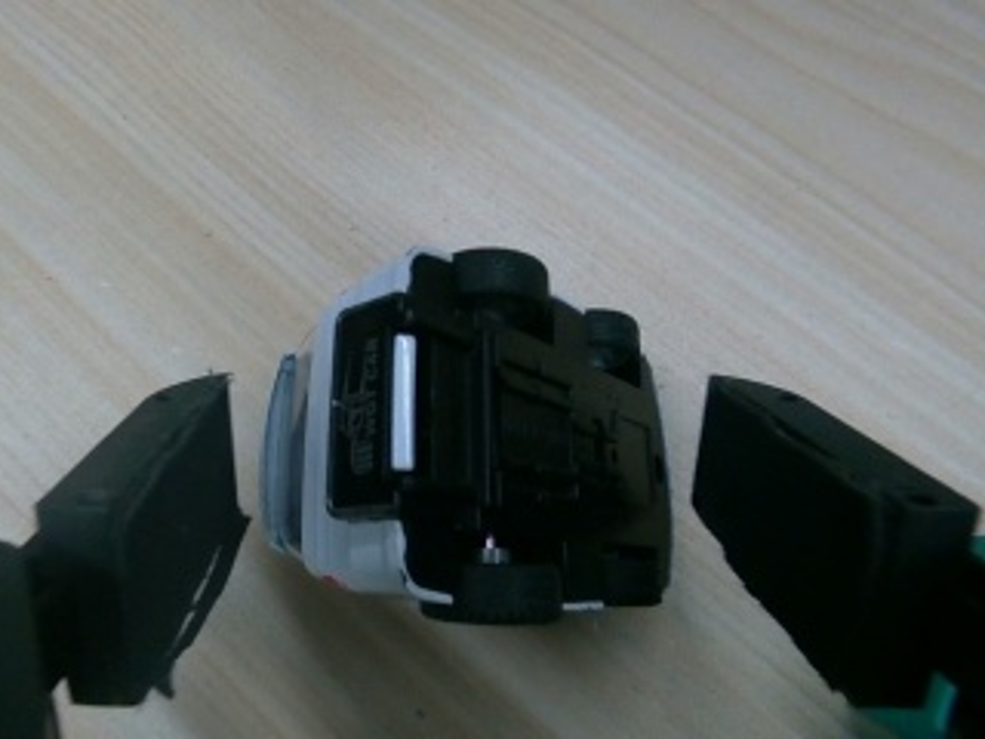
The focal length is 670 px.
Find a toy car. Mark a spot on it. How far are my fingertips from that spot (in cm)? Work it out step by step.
Where the fingertips would meet: pixel (461, 408), depth ~ 11.2 cm
Toy car: pixel (466, 472), depth ~ 7.6 cm
Forward = object depth - fingertip depth = 7.6 - 11.2 = -3.6 cm
Right of the fingertips ~ -0.2 cm
Down from the fingertips ~ 0.5 cm
Distance = sqrt(forward**2 + right**2 + down**2) = sqrt((-3.6)**2 + (-0.2)**2 + 0.5**2) = 3.6 cm
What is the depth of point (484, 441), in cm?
7.8
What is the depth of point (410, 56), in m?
0.15
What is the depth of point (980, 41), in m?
0.15
